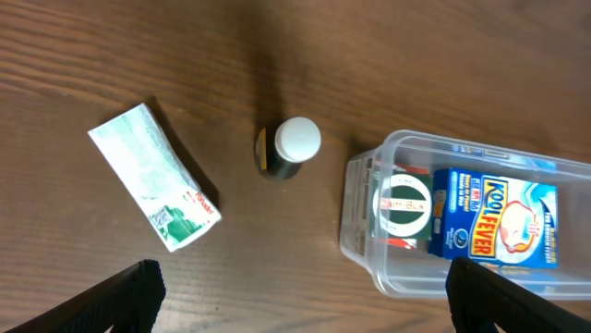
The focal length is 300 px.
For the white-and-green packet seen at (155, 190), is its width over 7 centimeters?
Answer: nope
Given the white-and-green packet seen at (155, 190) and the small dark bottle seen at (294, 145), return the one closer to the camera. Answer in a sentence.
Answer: Of the white-and-green packet seen at (155, 190) and the small dark bottle seen at (294, 145), the camera is closer to the small dark bottle.
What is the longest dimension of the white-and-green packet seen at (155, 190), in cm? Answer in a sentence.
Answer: The object referred to as the white-and-green packet seen at (155, 190) is roughly 12.0 centimeters long.
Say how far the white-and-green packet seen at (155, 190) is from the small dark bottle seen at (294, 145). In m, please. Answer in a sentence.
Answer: Measured point to point, the white-and-green packet seen at (155, 190) and the small dark bottle seen at (294, 145) are 0.129 meters apart.
